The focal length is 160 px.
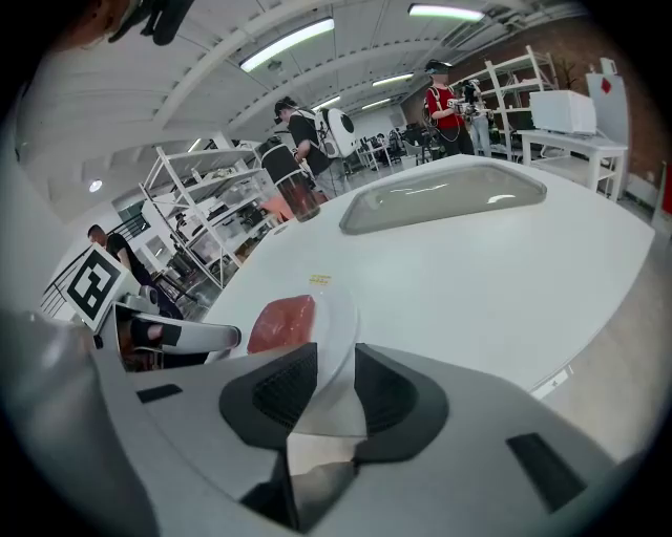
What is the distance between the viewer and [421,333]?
104mm

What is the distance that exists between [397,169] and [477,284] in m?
5.002

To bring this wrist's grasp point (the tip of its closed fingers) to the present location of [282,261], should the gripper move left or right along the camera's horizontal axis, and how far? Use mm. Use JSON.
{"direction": "left", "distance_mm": 98}

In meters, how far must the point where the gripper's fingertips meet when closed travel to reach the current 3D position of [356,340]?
0.031

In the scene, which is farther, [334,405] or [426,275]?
[426,275]

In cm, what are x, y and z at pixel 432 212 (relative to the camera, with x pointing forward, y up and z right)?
(20.7, 7.9, 14.4)

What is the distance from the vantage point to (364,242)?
0.230 metres

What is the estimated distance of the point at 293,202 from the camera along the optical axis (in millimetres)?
438

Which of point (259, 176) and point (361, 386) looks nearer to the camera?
point (361, 386)

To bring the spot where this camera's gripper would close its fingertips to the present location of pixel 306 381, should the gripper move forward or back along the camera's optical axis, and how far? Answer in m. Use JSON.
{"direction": "back", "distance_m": 0.021}

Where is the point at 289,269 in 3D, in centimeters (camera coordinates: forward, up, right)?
(27.6, -0.6, -8.1)

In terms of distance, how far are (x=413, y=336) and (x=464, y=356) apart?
3.9cm

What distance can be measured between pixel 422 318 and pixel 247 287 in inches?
12.19

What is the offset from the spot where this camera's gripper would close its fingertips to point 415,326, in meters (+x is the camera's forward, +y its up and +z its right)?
(0.004, 0.006, 0.069)

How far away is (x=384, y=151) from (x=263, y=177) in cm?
411.8

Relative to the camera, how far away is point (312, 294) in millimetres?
174

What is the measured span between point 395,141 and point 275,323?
6587 millimetres

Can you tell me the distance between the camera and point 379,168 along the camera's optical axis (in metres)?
4.979

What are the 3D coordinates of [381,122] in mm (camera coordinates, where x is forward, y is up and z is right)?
(4337, 5079, 1658)

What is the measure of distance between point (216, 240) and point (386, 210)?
1.729 m

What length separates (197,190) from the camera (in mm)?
1321

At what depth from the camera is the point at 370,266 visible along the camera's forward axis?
0.185 m

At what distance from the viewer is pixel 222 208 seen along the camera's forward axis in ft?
4.958

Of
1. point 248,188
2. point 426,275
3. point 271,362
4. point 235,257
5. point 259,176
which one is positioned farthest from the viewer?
point 259,176

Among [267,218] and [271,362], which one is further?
[267,218]

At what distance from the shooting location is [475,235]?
143mm

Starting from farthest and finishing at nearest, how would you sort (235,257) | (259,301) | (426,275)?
(235,257)
(259,301)
(426,275)
